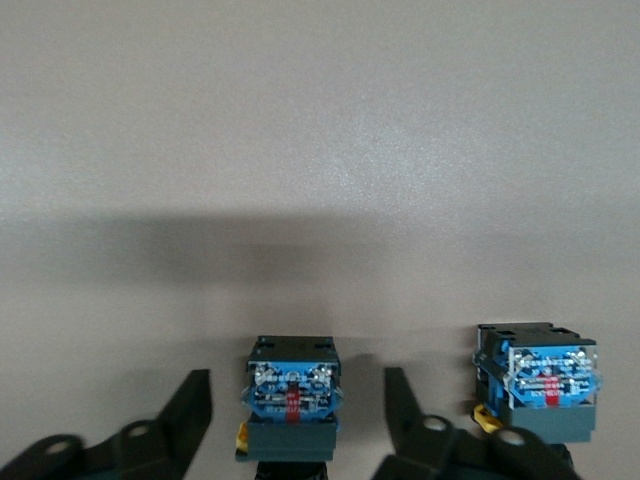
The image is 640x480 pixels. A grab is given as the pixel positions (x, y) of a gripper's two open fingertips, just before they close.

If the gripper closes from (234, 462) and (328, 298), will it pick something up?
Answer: Yes

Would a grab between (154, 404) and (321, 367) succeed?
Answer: No

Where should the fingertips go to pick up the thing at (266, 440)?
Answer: [[216, 385], [367, 385]]

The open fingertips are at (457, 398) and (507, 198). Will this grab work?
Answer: No

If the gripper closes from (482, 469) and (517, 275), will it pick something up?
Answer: Yes

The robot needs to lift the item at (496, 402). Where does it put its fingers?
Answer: [[508, 270], [517, 467]]

